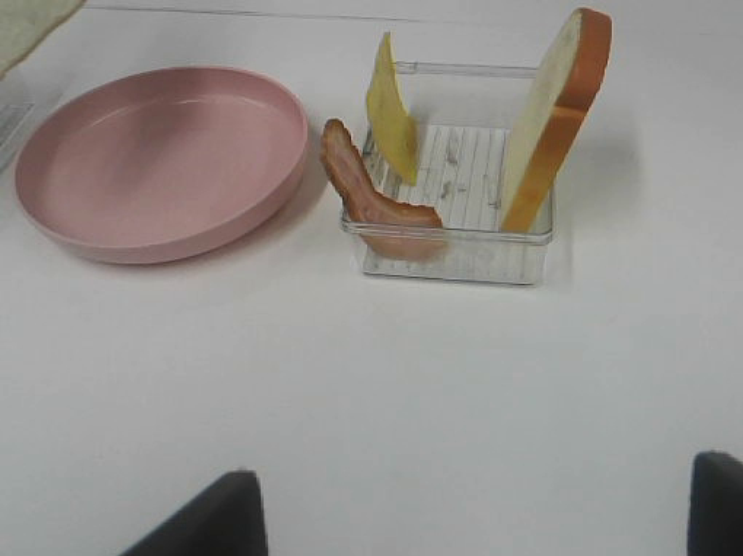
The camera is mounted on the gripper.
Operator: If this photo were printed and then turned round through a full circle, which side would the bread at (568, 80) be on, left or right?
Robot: Right.
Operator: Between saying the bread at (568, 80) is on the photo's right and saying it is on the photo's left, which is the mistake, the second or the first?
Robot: The second.
